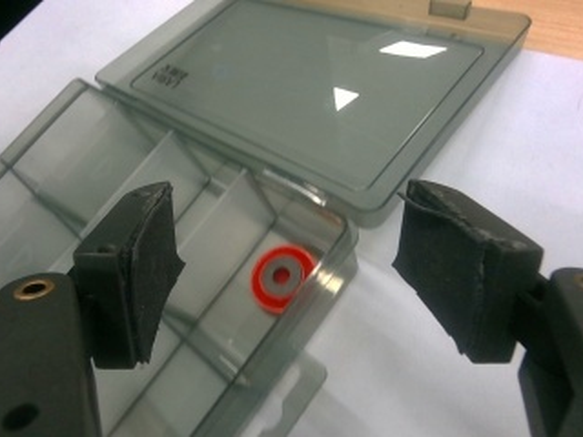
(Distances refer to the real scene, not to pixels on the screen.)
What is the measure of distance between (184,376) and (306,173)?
0.108m

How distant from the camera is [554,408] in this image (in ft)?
0.211

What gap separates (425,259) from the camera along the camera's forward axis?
0.093m

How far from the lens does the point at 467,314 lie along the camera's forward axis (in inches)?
3.13

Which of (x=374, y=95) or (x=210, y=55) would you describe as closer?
(x=374, y=95)

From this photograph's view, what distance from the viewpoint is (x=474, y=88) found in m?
0.194

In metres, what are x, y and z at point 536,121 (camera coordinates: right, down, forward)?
(0.104, -0.042, 0.177)

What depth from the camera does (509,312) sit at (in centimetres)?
7.6

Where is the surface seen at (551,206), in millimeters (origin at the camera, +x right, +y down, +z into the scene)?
(99, -5, 159)

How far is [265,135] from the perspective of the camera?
0.217m

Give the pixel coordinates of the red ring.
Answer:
(279,277)

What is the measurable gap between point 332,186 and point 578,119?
104 millimetres

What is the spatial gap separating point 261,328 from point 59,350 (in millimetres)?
119

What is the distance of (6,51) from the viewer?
35.9 centimetres

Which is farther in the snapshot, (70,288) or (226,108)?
(226,108)

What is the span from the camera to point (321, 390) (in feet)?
0.498

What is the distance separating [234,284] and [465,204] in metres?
0.117

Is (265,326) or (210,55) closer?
(265,326)
